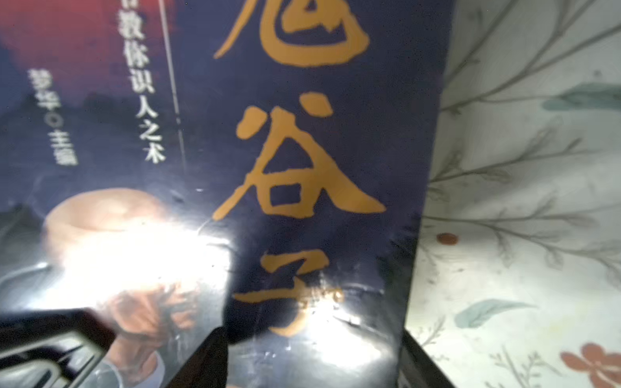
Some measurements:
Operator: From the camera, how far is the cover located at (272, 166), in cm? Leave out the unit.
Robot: 7.1
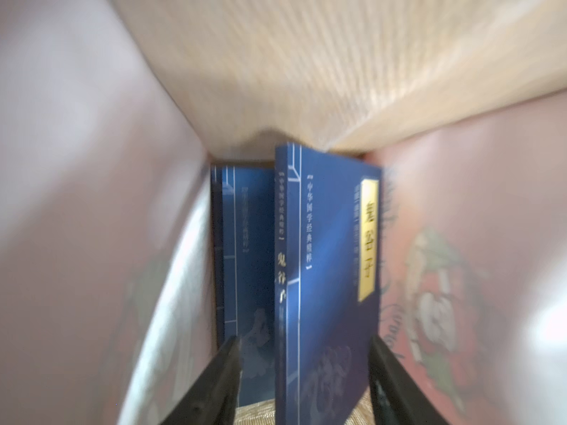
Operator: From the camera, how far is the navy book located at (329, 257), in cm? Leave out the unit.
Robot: 14.0
